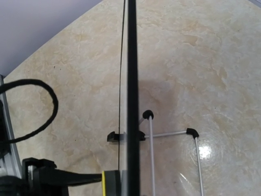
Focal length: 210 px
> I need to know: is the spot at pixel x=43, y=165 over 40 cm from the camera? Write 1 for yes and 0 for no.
0
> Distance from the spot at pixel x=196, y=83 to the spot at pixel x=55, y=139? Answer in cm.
They're about 33.7 cm apart.
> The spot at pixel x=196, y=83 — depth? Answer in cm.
41.0 cm or so.
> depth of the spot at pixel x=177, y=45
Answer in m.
About 0.463 m.
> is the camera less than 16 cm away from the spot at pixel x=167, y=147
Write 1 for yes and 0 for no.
0
